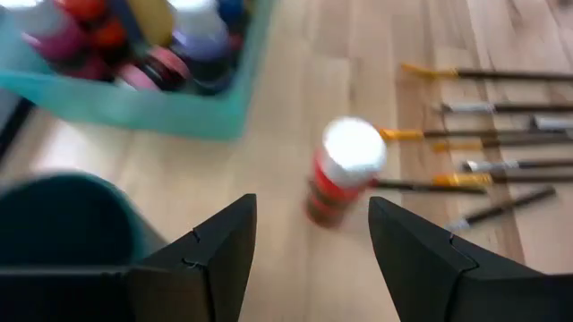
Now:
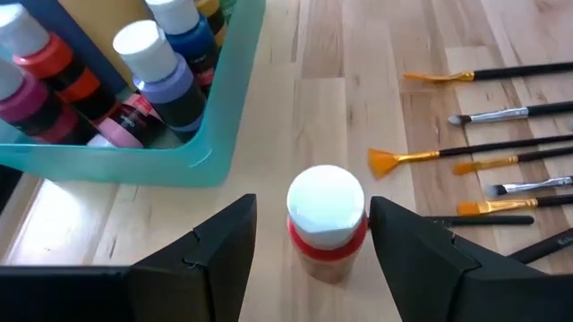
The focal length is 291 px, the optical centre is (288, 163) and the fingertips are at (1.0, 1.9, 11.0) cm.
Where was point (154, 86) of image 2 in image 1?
[196, 43]
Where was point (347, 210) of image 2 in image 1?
[370, 159]
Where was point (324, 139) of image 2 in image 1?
[328, 108]
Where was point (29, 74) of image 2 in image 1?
[65, 14]
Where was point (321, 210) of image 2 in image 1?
[350, 157]
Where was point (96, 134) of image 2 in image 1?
[116, 79]
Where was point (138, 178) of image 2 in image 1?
[156, 125]
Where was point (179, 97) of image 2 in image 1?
[219, 57]
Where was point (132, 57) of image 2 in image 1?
[186, 14]
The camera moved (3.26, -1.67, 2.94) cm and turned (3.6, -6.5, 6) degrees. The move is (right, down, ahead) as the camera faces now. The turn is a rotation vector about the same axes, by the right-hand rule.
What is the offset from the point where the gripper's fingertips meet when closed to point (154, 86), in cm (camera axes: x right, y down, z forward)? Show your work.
Match in image 1: (196, 43)
Lens distortion: small
Corrected for the turn = (196, 43) rotated by (-3.6, 6.5, -6) degrees = (222, 75)
Shift in x = 222 − 154 = 68 px
Pixels from centre = 222 − 288 = -66 px
Depth = (focal length × move right − pixels from centre × move ahead) / shift = (291 × 3.26 − (-66) × 2.94) / 68 = (948.66 − (-194.04)) / 68 = 1142.7 / 68 = 16.8 cm
Right of the camera = (x − centre x) × depth / focal length = (154 − 288) × 16.8 / 291 = -7.7 cm
Down from the camera = (y − centre y) × depth / focal length = (86 − 163) × 16.8 / 291 = -4.4 cm
Offset = (right, down, depth) − fingertips = (-7.7, -4.4, 16.8) − (1.0, 1.9, 11.0) = (-8.7, -6.3, 5.8) cm
Between the fingers? no
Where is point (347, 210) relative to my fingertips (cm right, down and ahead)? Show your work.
Match in image 1: (370, 159)
Lens distortion: small
Corrected for the turn = (370, 159) rotated by (-3.6, 6.5, -6) degrees = (407, 167)
Shift in x = 407 − 347 = 60 px
Pixels from centre = 407 − 288 = 119 px
Depth = (focal length × move right − pixels from centre × move ahead) / shift = (291 × 3.26 − 119 × 2.94) / 60 = (948.66 − 349.86) / 60 = 598.8 / 60 = 10.0 cm
Right of the camera = (x − centre x) × depth / focal length = (347 − 288) × 10.0 / 291 = 2.0 cm
Down from the camera = (y − centre y) × depth / focal length = (210 − 163) × 10.0 / 291 = 1.6 cm
Offset = (right, down, depth) − fingertips = (2.0, 1.6, 10.0) − (1.0, 1.9, 11.0) = (1.0, -0.3, -1.0) cm
Between the fingers? yes
